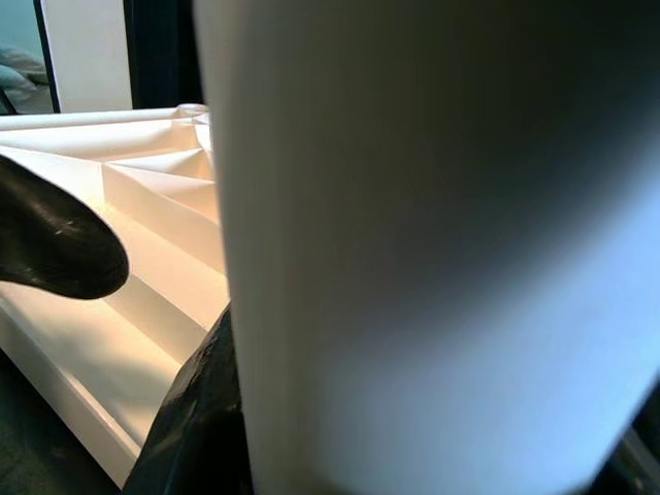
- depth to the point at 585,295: 5.1 centimeters.
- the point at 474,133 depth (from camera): 4.3 centimeters.
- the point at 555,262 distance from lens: 4.9 centimeters.
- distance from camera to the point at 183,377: 6.8 centimeters.
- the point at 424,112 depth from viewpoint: 4.3 centimeters.
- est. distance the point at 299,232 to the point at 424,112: 2.0 centimeters.
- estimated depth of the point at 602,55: 4.0 centimeters.
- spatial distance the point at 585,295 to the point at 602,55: 2.7 centimeters.
